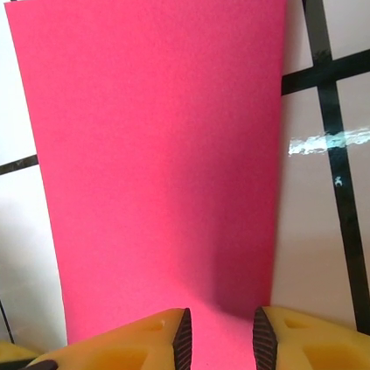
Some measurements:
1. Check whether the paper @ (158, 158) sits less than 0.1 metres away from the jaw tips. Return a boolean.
True
